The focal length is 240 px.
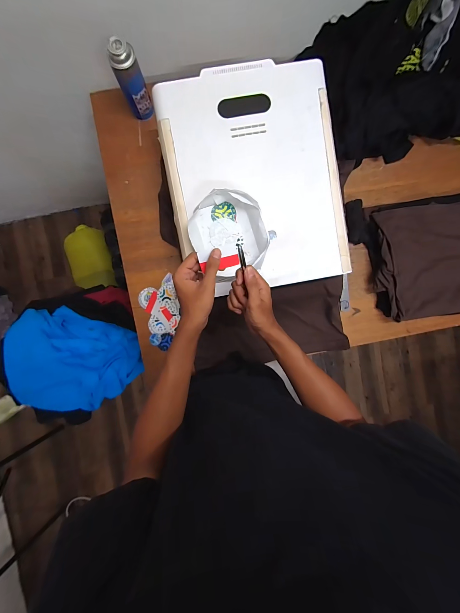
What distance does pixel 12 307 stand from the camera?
1489 millimetres

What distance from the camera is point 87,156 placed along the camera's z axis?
54.28 inches

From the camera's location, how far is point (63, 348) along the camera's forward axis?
80.6cm

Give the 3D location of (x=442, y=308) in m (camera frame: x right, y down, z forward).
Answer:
(0.664, 0.005, 0.745)

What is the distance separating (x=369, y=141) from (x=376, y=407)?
5.105 ft

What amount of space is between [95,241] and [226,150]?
0.988 meters

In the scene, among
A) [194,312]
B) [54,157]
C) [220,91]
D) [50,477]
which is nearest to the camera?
[194,312]

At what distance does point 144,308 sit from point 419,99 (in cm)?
95.4

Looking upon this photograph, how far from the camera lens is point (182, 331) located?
39.6 centimetres

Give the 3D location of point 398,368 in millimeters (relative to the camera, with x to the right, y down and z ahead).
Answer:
(1116, 409, 1579)

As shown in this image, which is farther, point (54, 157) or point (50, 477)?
point (50, 477)

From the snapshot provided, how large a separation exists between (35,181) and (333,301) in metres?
1.727

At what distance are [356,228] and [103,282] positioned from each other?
122.8 centimetres

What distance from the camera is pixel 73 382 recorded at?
2.736ft

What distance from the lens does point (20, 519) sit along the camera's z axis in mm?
1427

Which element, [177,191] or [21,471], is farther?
[21,471]

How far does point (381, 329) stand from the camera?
2.466 ft

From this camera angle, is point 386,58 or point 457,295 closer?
point 386,58

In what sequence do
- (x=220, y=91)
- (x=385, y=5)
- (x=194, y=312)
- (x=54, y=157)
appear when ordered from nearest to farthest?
(x=194, y=312) → (x=220, y=91) → (x=385, y=5) → (x=54, y=157)

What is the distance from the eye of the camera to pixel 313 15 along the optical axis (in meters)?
0.653

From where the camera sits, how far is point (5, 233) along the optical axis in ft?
4.873

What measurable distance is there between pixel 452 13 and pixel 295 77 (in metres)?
0.428

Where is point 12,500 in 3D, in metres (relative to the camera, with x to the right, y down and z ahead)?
(-1.304, 1.164, 1.430)
